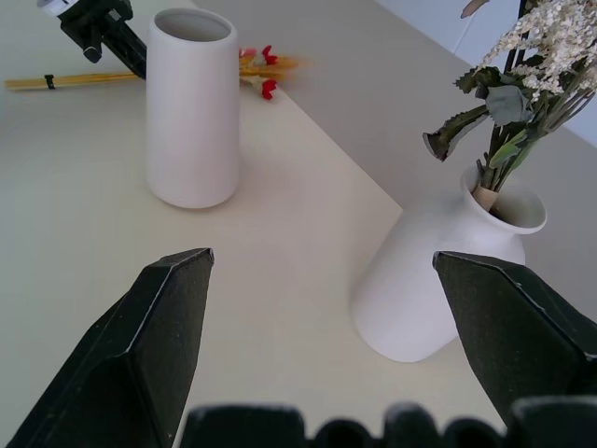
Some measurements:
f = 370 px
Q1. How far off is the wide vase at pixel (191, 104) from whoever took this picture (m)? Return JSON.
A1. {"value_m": 0.248}

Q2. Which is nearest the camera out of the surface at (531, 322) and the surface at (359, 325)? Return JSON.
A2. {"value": "surface at (531, 322)"}

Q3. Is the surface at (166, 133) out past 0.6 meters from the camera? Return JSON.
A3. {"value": false}

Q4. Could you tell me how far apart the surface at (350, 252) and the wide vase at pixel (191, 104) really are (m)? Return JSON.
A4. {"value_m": 0.180}

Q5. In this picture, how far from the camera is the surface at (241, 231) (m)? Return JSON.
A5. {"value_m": 0.317}

